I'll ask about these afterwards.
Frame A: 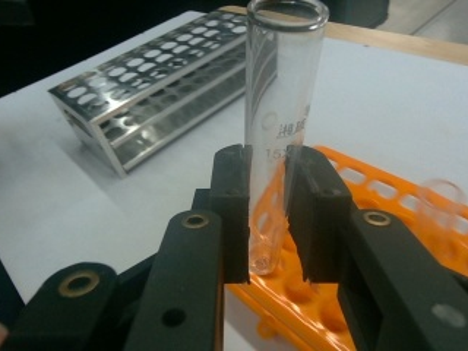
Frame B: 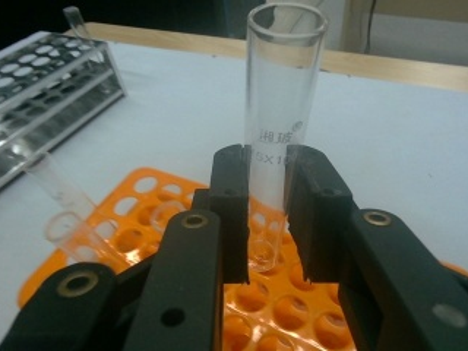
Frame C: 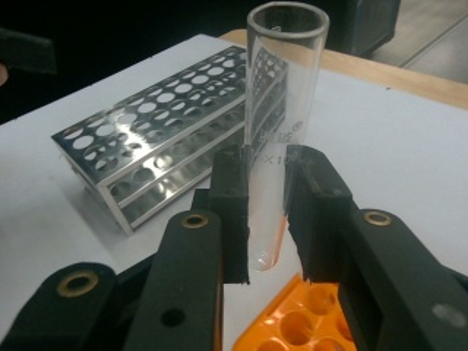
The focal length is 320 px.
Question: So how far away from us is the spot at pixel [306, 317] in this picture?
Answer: Roughly 0.182 m from the viewpoint.

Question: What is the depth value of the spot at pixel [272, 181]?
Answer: The spot at pixel [272, 181] sits about 0.088 m away.

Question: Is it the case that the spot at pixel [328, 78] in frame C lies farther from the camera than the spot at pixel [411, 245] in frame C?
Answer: yes

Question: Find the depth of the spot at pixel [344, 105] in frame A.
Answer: Around 0.356 m.

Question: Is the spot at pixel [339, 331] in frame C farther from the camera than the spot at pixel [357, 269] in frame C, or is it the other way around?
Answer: The spot at pixel [339, 331] in frame C is further away.

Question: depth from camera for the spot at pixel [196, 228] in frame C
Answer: It's 0.070 m away.

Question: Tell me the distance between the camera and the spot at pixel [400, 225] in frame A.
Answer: The depth is 0.071 m.

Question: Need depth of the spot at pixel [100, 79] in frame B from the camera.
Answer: The spot at pixel [100, 79] in frame B sits about 0.387 m away.

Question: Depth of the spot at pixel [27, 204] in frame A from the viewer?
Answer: Approximately 0.325 m.

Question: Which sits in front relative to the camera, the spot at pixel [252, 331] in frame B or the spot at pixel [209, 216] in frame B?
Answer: The nearer one is the spot at pixel [209, 216] in frame B.

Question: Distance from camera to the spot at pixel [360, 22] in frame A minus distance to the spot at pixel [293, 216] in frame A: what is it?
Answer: About 1.578 m further away.

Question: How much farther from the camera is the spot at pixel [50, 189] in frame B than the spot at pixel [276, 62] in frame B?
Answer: by 0.111 m

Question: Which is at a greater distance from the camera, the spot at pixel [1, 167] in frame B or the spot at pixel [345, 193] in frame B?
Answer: The spot at pixel [1, 167] in frame B is further away.

